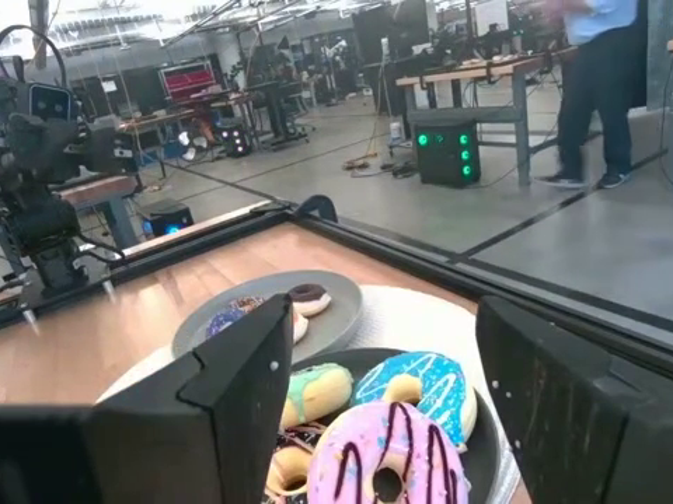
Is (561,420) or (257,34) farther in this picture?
(257,34)

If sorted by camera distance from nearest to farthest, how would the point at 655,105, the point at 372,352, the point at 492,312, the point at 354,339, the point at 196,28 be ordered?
the point at 492,312, the point at 372,352, the point at 354,339, the point at 655,105, the point at 196,28

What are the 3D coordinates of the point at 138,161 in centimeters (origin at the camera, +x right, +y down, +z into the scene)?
(-26.1, -11.9, 60.2)

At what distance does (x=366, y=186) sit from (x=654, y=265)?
232.8 centimetres

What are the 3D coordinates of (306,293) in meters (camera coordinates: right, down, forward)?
(-0.032, 0.044, 0.492)

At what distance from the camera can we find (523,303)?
0.399 m

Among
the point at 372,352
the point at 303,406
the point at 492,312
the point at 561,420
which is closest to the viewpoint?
the point at 561,420

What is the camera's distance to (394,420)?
240mm

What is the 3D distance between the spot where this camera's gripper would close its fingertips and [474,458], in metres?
0.194

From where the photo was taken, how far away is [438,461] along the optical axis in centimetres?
22.7

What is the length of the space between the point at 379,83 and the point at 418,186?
151.4 centimetres

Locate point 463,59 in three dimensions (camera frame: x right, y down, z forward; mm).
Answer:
(1002, -1519, 3565)

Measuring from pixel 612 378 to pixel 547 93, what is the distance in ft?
13.477

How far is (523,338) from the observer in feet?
0.270

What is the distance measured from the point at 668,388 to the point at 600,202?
3.004 m

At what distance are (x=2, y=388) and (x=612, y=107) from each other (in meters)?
3.438

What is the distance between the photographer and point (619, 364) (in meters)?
0.069

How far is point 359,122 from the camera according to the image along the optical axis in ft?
16.784

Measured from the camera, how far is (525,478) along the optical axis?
3.34 inches

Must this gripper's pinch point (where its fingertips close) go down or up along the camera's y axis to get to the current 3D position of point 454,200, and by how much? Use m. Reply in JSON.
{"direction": "up", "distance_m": 0.374}

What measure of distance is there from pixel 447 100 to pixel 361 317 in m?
3.712

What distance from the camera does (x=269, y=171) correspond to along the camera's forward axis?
198.84 inches

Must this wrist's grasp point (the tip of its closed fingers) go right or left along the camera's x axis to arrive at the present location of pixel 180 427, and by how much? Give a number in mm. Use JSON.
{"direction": "left", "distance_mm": 30}

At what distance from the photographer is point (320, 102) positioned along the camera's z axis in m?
5.177

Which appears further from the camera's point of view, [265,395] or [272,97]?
[272,97]

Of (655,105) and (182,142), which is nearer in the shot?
(655,105)

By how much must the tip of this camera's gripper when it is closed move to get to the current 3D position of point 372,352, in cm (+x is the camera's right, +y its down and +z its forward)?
(1.8, 6.3, 26.1)
